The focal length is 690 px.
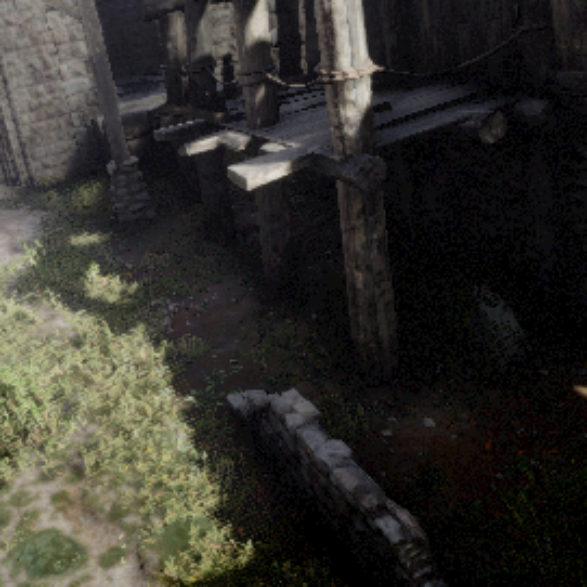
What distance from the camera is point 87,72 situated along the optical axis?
15.9 meters

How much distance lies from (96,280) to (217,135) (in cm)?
308

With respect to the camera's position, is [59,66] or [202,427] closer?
[202,427]

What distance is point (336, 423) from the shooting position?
7.06m

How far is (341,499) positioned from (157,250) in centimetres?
690

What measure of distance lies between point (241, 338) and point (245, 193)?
5.47 m

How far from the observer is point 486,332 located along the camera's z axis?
7362mm

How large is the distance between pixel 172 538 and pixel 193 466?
844 mm

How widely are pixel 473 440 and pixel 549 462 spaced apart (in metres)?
0.60

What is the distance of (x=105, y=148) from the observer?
15.8 meters

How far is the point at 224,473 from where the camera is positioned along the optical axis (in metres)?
6.59

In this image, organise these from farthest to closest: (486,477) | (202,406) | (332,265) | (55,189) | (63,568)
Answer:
(55,189) → (332,265) → (202,406) → (486,477) → (63,568)

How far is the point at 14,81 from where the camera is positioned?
49.9ft

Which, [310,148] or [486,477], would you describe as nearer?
[486,477]

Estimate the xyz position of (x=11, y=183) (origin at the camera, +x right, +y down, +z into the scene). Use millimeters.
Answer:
(-6918, -2641, 16045)

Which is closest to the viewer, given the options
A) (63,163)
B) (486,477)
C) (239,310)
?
(486,477)

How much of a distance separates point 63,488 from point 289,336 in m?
3.19

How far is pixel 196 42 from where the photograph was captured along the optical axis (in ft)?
33.0

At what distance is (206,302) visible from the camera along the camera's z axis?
9664mm

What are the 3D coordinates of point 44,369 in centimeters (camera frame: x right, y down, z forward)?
(-281, 86, 774)

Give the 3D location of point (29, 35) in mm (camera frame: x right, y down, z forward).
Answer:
(-6282, -6124, 15093)

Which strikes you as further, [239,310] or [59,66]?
[59,66]

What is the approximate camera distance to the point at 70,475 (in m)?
6.59
